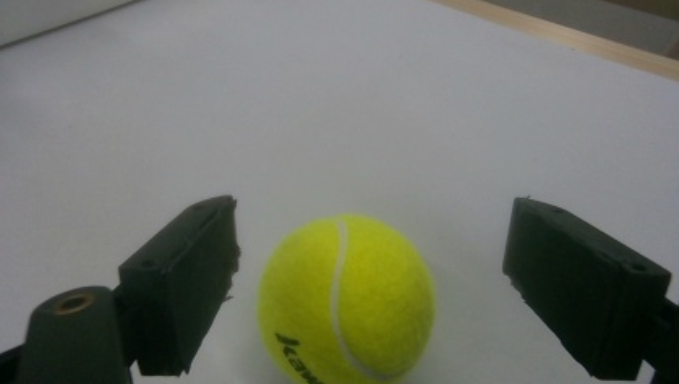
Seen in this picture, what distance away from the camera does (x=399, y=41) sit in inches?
13.25

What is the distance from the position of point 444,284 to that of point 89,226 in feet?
0.658

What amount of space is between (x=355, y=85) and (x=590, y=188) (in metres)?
0.184

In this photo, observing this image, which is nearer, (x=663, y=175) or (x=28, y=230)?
(x=28, y=230)

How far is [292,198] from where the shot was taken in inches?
8.52

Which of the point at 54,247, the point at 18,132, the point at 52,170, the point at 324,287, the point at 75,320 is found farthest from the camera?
the point at 18,132

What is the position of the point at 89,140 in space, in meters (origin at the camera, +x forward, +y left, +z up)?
(0.241, 0.172, 0.036)

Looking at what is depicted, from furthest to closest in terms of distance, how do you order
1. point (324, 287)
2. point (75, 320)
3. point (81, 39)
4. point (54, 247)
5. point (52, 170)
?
point (81, 39)
point (52, 170)
point (54, 247)
point (324, 287)
point (75, 320)

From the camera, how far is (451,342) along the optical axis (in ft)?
0.549

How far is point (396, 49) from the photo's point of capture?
328 millimetres

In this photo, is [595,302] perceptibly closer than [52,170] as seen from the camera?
Yes

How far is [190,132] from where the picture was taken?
0.249m

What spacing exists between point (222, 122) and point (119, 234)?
0.339ft

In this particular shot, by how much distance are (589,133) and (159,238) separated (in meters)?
0.299

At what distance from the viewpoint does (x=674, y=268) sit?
0.196 metres

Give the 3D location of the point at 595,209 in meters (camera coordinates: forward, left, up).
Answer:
(0.219, -0.160, -0.011)

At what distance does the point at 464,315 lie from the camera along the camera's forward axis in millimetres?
176

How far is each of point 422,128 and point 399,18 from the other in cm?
17.1

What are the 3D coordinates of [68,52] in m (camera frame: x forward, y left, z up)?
(0.306, 0.238, 0.123)

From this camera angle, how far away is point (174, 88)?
0.280 metres

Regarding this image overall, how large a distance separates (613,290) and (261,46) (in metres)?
0.324

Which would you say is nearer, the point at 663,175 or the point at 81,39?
the point at 663,175

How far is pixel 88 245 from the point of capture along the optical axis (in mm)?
192
